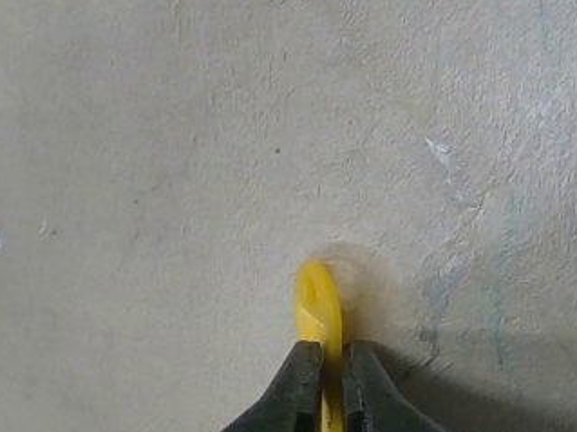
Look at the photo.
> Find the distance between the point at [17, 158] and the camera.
0.241 m
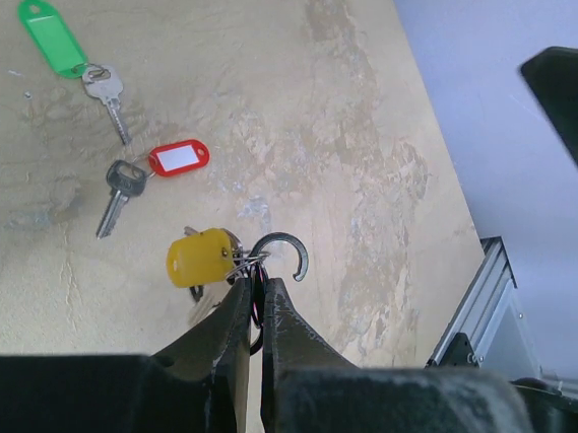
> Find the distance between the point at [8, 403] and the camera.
0.029 m
